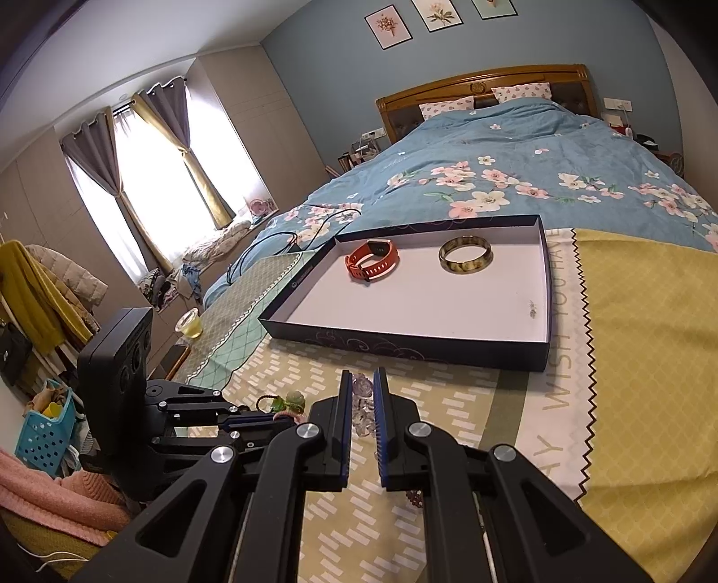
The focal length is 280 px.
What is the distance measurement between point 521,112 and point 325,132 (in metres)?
2.00

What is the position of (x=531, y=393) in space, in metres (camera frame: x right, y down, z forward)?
(0.114, 0.056, 0.152)

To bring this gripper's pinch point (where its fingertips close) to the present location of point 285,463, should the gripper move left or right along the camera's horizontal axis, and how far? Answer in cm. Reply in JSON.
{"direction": "left", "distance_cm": 2.0}

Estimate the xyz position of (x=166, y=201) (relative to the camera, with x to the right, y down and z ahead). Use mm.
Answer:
(-1734, -977, 1876)

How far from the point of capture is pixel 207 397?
200mm

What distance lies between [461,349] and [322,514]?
14.8 centimetres

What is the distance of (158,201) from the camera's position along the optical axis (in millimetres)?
1807

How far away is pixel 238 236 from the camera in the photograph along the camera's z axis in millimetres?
2155

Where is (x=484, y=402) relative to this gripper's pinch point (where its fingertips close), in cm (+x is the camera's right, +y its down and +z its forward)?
(8.2, 2.5, 3.6)

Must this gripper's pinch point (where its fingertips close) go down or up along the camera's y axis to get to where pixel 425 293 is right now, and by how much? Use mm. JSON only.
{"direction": "up", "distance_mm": 54}

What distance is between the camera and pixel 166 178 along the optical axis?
182.0cm

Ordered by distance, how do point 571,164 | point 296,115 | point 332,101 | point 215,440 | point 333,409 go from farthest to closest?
1. point 296,115
2. point 332,101
3. point 571,164
4. point 215,440
5. point 333,409

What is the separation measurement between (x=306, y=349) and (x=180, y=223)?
2509 mm

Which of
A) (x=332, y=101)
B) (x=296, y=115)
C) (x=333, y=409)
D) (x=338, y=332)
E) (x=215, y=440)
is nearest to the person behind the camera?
(x=333, y=409)

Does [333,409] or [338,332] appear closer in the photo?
[333,409]

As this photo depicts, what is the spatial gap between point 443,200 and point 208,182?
7.915ft

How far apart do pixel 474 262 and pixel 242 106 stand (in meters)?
2.77

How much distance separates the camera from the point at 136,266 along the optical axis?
1721mm

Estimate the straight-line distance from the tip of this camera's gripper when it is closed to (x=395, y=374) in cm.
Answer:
9.2

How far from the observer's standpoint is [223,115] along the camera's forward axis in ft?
5.97

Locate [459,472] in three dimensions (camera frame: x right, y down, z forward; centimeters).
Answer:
(2.4, 3.9, 5.6)

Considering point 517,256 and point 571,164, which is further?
point 571,164

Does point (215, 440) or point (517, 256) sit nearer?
point (215, 440)

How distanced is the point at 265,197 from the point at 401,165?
6.102 ft

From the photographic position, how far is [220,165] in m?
2.15

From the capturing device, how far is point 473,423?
0.16 metres

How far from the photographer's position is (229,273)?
1026 mm
